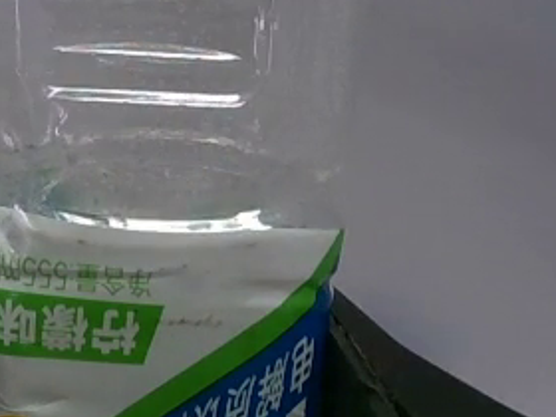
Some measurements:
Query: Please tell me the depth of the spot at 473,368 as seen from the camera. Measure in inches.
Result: 26.3 inches
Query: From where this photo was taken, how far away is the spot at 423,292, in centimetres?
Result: 66.2 centimetres
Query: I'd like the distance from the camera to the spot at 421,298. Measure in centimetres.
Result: 66.7 centimetres
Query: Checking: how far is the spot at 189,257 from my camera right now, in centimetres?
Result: 10.0 centimetres
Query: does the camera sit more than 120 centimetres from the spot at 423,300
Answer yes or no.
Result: No
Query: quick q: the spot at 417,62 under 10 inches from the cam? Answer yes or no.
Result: No
